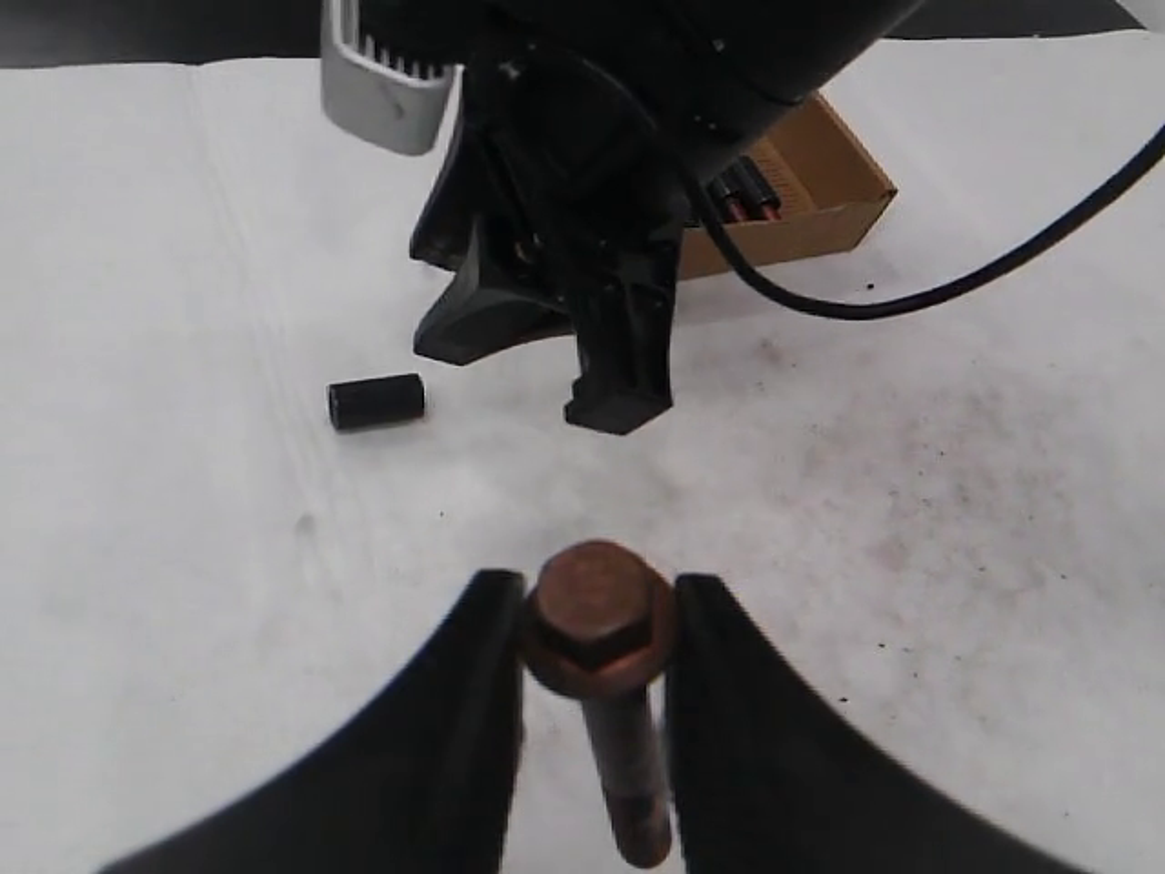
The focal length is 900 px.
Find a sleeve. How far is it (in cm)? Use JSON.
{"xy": [377, 401], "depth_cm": 33.9}
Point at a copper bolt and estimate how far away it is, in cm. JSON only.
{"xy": [619, 747], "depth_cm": 12.5}
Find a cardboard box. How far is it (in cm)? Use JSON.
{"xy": [829, 184], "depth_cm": 49.1}
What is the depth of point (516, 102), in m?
0.230
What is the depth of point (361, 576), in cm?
31.1
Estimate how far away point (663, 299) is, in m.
0.238
